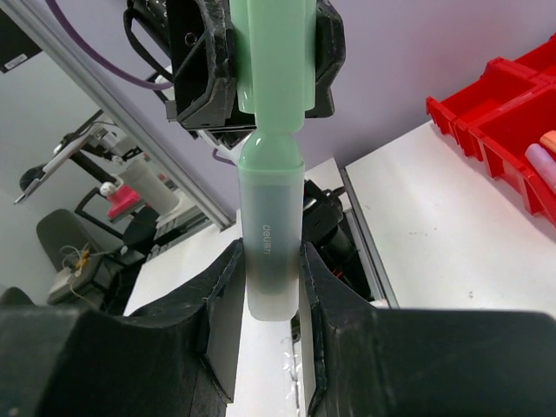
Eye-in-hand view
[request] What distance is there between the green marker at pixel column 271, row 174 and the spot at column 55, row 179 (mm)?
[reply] 2632
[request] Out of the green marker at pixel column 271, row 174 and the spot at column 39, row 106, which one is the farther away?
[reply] spot at column 39, row 106
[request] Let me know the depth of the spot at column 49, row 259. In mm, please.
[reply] 2463
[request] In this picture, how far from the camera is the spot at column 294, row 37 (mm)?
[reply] 91
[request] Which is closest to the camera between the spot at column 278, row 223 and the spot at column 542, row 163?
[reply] spot at column 278, row 223
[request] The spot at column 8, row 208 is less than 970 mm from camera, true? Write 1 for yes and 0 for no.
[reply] 0
